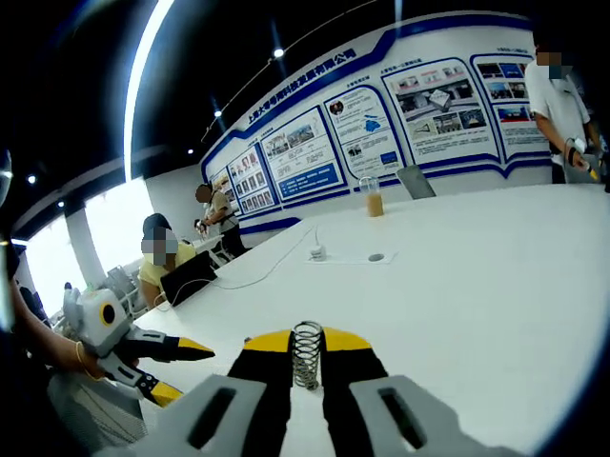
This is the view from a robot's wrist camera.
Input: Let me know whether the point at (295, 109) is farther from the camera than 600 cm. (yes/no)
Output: no
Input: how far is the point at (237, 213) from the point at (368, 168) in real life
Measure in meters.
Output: around 2.930 m
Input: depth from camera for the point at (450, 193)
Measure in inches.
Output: around 64.2 in
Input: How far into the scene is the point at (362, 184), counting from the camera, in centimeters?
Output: around 80.8 cm
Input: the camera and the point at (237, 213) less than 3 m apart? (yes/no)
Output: no
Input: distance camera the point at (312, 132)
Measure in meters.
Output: around 2.285 m
